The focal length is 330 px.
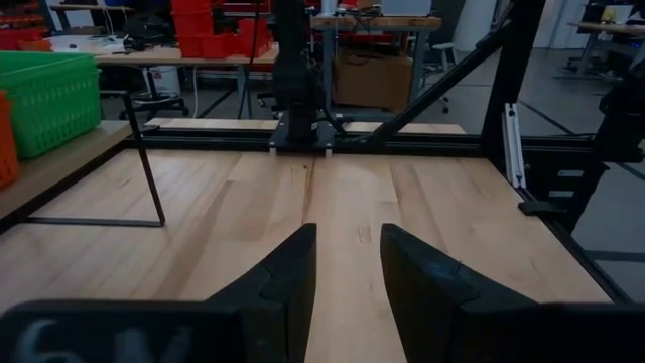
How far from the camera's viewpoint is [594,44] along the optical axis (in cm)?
480.2

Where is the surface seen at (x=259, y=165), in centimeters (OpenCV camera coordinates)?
(-12.0, -3.5, 60.4)

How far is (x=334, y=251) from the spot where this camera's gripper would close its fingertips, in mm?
299

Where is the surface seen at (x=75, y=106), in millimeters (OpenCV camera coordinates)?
(-227, -71, 294)

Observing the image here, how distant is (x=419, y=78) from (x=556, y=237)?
82.31 inches

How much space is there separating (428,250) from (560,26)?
6.989m

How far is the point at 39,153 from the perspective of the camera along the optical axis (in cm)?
27.6

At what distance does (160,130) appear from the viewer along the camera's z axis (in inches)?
27.94

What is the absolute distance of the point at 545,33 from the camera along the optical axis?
211.91 inches

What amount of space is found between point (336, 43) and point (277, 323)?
2363 millimetres

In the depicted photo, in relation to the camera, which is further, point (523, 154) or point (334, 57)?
point (334, 57)

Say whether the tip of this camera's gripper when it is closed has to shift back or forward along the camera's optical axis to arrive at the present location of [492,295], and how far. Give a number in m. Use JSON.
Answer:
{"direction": "back", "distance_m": 0.048}

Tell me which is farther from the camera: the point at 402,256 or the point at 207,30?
the point at 207,30

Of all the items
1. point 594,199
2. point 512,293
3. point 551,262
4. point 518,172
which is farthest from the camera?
point 594,199

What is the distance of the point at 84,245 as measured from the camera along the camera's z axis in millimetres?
406

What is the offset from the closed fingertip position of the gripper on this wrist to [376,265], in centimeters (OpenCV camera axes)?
(5.0, 7.5, 27.2)

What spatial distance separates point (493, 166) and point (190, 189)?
53.9 cm

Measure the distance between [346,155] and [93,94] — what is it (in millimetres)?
426

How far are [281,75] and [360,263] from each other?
0.357 m

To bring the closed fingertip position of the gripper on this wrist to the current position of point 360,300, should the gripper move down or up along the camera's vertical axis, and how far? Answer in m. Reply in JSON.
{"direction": "down", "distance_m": 0.100}

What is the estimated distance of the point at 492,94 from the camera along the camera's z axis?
0.588 m

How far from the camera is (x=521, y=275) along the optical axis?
36.7cm

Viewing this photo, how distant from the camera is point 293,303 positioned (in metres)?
0.063

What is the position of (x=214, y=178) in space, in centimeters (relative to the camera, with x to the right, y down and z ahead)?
(-19.0, -1.0, 56.0)

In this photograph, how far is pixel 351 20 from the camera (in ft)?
6.554

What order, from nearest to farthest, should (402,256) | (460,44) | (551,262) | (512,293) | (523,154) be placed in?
1. (512,293)
2. (402,256)
3. (551,262)
4. (523,154)
5. (460,44)

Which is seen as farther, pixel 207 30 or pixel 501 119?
pixel 207 30
